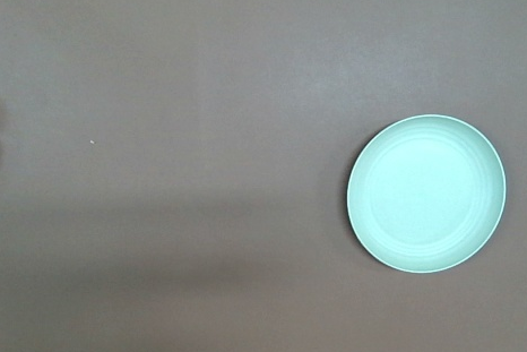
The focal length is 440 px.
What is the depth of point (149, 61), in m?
0.597
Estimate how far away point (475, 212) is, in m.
0.629
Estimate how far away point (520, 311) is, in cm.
67.2
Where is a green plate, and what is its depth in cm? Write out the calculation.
Position in the image: (425, 197)
Opposite edges: (347, 194), (504, 194)
Size in the image = 504 − 347 = 157 px
Actual size ≈ 22.2 cm
Distance from the camera = focal length × actual size ÷ size in the image = 440 × 22.2 ÷ 157 = 62.2 cm
